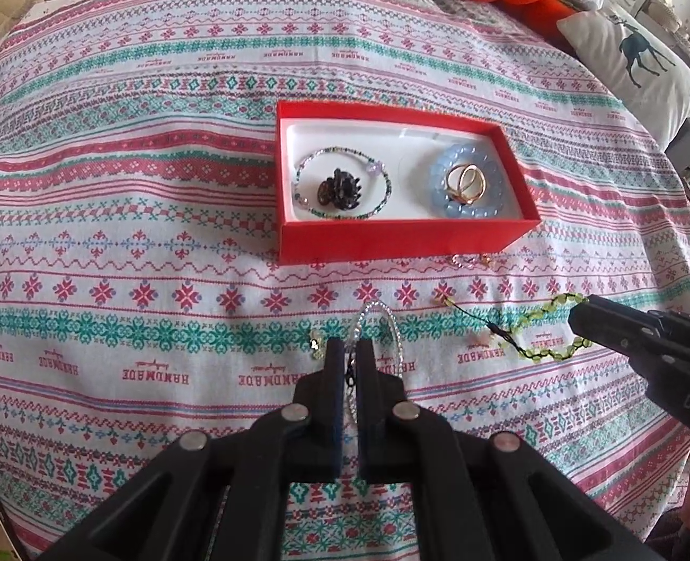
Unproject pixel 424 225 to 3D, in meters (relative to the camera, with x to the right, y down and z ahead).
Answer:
(0.046, -0.032, 0.185)

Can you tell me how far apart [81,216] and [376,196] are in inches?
8.07

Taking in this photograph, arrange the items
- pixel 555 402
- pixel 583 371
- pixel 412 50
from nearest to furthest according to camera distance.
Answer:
pixel 555 402 < pixel 583 371 < pixel 412 50

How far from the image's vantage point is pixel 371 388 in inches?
3.67

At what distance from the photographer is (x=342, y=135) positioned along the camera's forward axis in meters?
0.213

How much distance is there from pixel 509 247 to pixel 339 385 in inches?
8.96

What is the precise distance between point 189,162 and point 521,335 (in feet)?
0.929

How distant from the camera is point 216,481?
63mm

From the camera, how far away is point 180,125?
21.1cm

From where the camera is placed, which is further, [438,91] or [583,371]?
[438,91]

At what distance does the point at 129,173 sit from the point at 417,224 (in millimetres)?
203

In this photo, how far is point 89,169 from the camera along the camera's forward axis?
0.600ft

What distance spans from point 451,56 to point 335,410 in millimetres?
428

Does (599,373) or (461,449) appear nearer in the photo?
(461,449)

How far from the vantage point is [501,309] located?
0.229 meters

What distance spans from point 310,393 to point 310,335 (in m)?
0.104

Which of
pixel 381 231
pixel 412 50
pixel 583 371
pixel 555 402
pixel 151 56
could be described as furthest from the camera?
pixel 412 50

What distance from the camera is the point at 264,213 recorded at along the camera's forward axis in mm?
224

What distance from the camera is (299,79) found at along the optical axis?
25.5 cm

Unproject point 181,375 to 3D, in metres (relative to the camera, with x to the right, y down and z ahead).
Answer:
(-0.095, 0.056, 0.169)

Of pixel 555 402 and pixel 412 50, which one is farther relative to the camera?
pixel 412 50

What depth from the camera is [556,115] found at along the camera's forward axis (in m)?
0.354

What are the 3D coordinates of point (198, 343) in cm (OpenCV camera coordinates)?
(-8.7, 3.8, 17.8)
